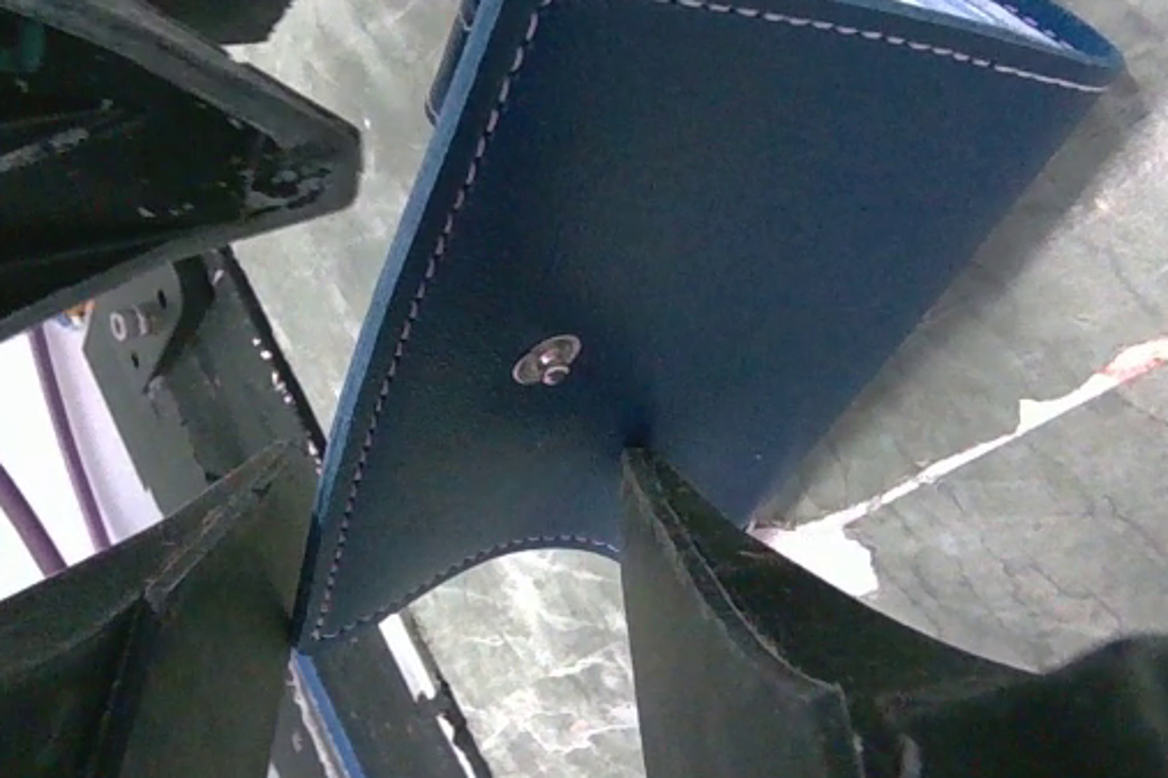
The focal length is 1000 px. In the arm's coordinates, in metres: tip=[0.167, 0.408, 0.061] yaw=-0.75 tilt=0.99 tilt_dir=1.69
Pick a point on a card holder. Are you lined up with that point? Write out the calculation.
Card holder: at (737, 151)
Spot straight below the gripper: (668, 397)
Offset right in the picture: about 0.049 m
Offset up in the picture: about 0.052 m
Picture right, in the arm's axes = (cos(yaw), sin(yaw)) = (cos(-0.75), sin(-0.75)) = (0.732, -0.682)
Picture up, in the arm's axes = (-sin(yaw), cos(yaw)) = (0.682, 0.732)
Move = offset right * picture right + offset up * picture up = 0.049 * (0.732, -0.682) + 0.052 * (0.682, 0.732) = (0.071, 0.005) m
Target = tip + move = (0.167, 0.408) + (0.071, 0.005) = (0.238, 0.413) m
Distance to move = sqrt(0.071^2 + 0.005^2) = 0.071 m
Lined up (within 0.02 m)? 0.071 >= 0.02, so no
